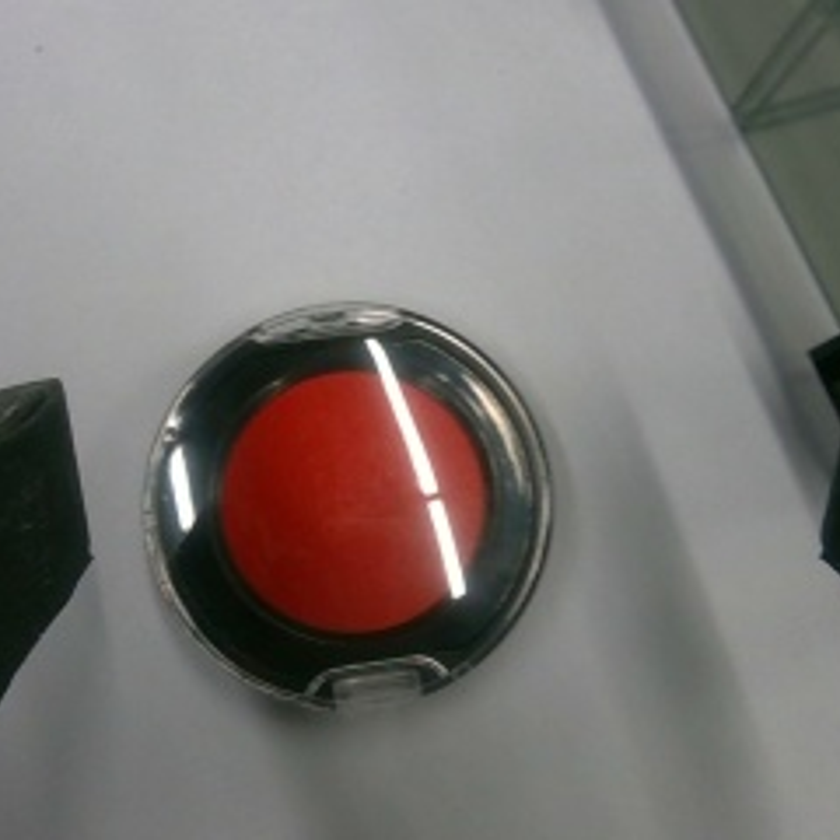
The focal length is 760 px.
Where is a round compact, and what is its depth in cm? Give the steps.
Position in the image: (351, 467)
Edge pixels: (207, 648), (489, 366)
Span in the image = sqrt((489 - 207)^2 + (648 - 366)^2) = 399 px
Actual span ≈ 6.1 cm
Depth = focal length * actual span / span in the image = 760 * 6.1 / 399 = 11.6 cm
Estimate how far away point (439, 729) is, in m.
0.113
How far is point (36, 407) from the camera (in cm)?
8.0
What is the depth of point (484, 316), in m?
0.130
